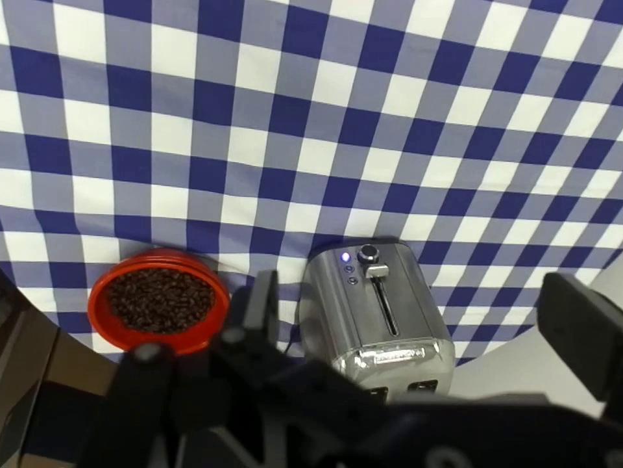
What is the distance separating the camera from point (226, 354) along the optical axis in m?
0.11

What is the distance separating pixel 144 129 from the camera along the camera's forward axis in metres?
0.49

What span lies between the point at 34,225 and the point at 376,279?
39.8 centimetres

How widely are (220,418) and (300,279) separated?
0.54 meters

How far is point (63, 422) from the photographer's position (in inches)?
36.68

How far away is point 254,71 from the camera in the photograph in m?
0.47

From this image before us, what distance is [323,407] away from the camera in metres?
0.09

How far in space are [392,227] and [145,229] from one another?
30.7 centimetres

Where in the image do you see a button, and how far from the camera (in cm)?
(346, 257), 59.1 cm

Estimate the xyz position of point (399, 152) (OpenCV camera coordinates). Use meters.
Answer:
(0.103, -0.095, 0.555)

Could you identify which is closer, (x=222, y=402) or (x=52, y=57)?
(x=222, y=402)

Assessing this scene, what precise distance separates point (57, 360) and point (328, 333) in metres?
0.76

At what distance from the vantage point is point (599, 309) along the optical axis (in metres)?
0.13

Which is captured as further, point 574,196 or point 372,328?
point 574,196

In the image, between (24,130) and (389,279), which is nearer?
(24,130)

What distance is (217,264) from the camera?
0.61 meters

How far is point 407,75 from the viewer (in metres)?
0.50

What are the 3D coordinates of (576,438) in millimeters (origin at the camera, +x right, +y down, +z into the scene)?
(48, 37, 85)
